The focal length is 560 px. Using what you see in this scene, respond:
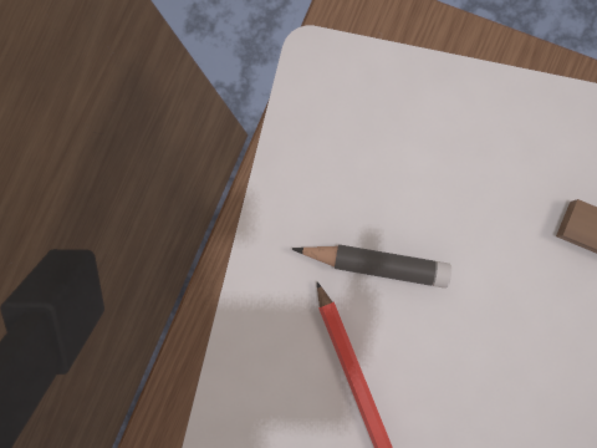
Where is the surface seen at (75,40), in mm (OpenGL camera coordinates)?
(-203, 167, -517)

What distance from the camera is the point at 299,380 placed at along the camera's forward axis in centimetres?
33.6

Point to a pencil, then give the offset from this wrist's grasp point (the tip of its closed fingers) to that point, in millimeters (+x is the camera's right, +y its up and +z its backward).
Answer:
(352,370), offset (18, -72, -214)

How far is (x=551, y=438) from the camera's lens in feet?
1.05

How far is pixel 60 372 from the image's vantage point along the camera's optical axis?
98mm

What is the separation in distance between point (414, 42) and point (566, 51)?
91mm

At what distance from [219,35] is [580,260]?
1.07 metres

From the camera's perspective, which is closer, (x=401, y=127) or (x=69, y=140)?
(x=401, y=127)

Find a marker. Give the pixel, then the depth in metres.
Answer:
(382, 264), 0.323 metres

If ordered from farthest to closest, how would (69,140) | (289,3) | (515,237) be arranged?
(289,3)
(69,140)
(515,237)

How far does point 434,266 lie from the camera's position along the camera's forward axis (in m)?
0.32

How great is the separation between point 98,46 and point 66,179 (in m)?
0.14

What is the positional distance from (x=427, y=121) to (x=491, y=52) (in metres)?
0.06

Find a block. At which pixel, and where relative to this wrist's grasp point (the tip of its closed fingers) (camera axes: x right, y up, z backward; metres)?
(596, 229), offset (0.155, 0.009, -0.207)

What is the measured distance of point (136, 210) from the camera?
806 mm

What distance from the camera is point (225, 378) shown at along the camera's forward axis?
0.34 m

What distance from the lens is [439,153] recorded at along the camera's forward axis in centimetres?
34.0

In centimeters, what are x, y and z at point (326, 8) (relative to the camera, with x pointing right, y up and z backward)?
(1.8, 13.5, -35.4)

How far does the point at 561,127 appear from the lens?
1.099 ft
